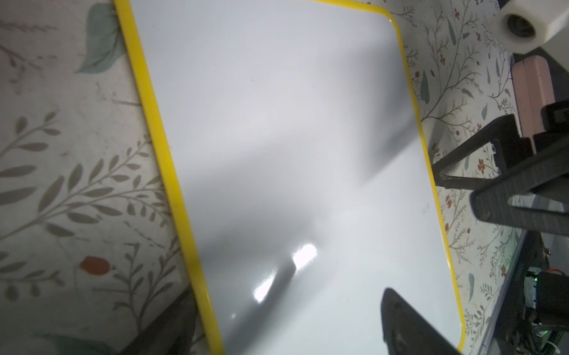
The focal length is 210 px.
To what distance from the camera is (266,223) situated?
117 millimetres

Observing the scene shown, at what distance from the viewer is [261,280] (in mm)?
114

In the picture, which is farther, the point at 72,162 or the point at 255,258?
the point at 255,258

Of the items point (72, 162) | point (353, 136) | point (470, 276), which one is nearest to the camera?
point (72, 162)

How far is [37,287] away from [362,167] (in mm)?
170

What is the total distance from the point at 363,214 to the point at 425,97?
145 mm

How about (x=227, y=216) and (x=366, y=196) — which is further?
(x=366, y=196)

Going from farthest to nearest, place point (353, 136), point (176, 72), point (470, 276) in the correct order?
1. point (470, 276)
2. point (353, 136)
3. point (176, 72)

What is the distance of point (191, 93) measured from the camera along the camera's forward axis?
10.5cm

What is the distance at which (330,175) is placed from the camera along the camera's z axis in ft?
0.463

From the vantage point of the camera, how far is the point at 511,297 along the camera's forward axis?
259 mm

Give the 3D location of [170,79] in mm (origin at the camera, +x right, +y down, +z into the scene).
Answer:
(-53, -43, 102)

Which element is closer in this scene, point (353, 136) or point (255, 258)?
point (255, 258)

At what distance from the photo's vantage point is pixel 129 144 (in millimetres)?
92

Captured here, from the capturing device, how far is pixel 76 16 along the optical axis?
8.8 centimetres

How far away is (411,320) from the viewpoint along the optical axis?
0.073 metres

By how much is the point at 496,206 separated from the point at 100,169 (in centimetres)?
17.8

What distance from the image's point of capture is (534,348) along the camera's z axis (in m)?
0.255

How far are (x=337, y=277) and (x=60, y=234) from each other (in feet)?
0.449

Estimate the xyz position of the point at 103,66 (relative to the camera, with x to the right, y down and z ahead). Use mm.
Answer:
(-76, -43, 90)

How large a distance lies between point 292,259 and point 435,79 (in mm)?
238

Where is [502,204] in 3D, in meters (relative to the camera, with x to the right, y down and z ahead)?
(0.104, 0.012, 0.101)

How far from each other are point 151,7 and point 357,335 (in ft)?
0.690
